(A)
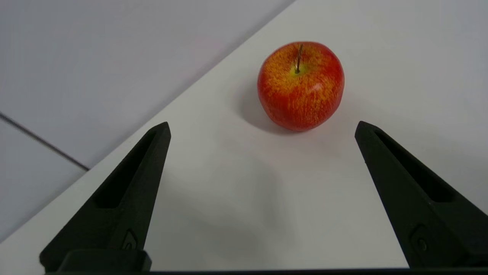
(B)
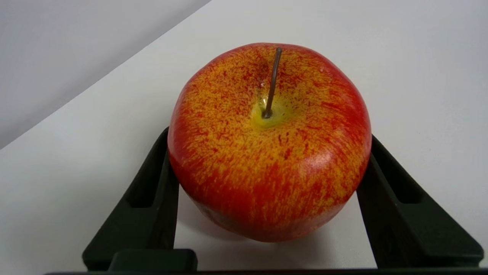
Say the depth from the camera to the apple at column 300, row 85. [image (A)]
As far as I can tell, the apple at column 300, row 85 is 8.0 inches from the camera.

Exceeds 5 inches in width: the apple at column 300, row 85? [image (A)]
No.

